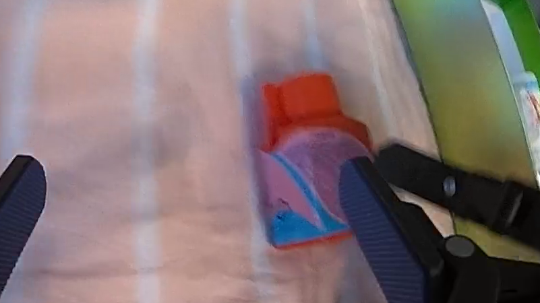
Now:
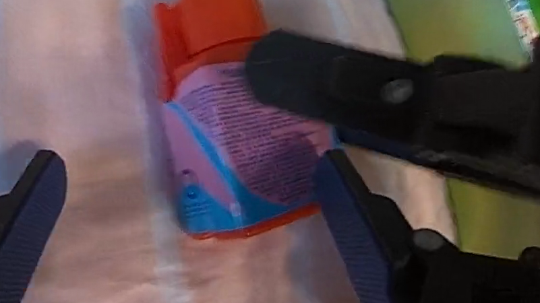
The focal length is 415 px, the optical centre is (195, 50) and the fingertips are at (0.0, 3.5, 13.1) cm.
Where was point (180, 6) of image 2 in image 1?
[282, 86]
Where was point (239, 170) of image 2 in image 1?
[322, 200]
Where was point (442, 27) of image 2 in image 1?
[462, 107]
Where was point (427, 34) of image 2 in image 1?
[449, 111]
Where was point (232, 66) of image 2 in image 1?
[319, 131]
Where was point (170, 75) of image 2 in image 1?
[274, 134]
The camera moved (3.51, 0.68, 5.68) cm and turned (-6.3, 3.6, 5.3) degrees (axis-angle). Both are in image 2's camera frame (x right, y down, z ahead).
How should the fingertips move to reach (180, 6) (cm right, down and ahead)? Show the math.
Same point in image 1: (282, 86)
Lens distortion: small
Corrected for the turn = (282, 86) rotated by (6.3, -3.6, -5.3) degrees = (256, 33)
Shift in x = 256 - 180 = 76 px
Pixels from centre = 256 - 195 = 61 px
Depth = (focal length * move right - pixels from centre * move ahead) / shift = (415 * 3.51 - 61 * 5.68) / 76 = (1456.65 - 346.48) / 76 = 1110.17 / 76 = 14.6 cm
Right of the camera = (x - centre x) * depth / focal length = (180 - 195) * 14.6 / 415 = -0.5 cm
Down from the camera = (y - centre y) * depth / focal length = (6 - 50) * 14.6 / 415 = -1.5 cm
From the fingertips = (right, down, depth) - fingertips = (-0.5, -1.5, 14.6) - (0.0, 3.5, 13.1) = (-0.5, -5.0, 1.5) cm
Between the fingers? no
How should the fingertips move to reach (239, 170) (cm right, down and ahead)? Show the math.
Same point in image 1: (322, 200)
Lens distortion: too large to triangulate
Depth by eye: about 11.2 cm
Right of the camera: about 1.2 cm
Down from the camera: about 3.4 cm
From the fingertips = (right, down, depth) - fingertips = (1.2, 3.4, 11.2) - (0.0, 3.5, 13.1) = (1.2, -0.1, -1.9) cm
Between the fingers? yes
